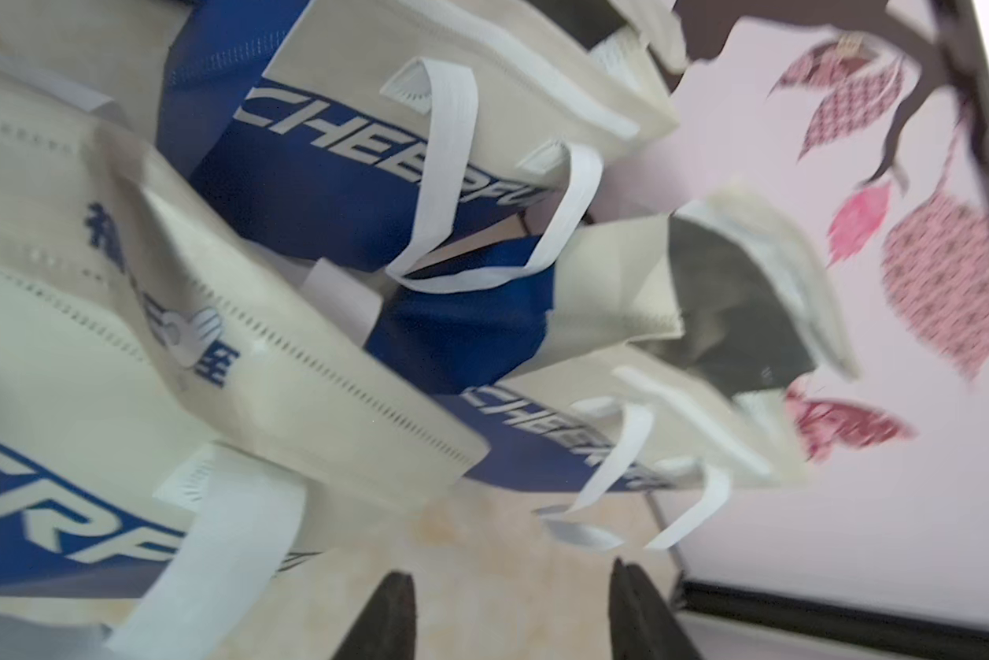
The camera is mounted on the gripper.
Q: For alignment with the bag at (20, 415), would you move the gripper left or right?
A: Left.
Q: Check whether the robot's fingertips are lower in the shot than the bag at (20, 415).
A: Yes.
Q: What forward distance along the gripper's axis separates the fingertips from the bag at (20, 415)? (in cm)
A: 3.3 centimetres.
